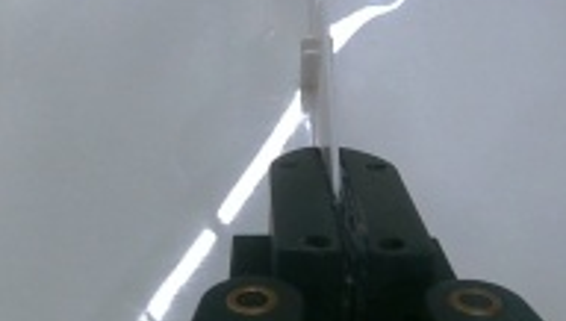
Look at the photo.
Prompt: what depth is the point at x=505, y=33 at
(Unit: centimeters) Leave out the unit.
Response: 19.6

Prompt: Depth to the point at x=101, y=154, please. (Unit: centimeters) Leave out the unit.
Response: 19.0

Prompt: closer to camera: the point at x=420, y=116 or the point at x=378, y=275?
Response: point at x=378, y=275

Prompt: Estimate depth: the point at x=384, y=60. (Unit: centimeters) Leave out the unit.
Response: 19.5

